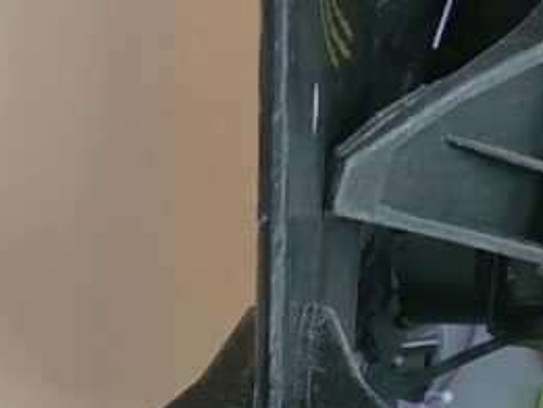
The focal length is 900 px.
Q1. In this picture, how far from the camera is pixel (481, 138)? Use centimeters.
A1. 22.1 centimetres.

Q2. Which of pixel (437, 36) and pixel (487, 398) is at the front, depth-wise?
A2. Pixel (437, 36).

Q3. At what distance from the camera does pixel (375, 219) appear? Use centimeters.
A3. 20.5 centimetres.

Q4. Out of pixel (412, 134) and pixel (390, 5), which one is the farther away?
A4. Pixel (390, 5).

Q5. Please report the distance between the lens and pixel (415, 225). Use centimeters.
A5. 21.2 centimetres.

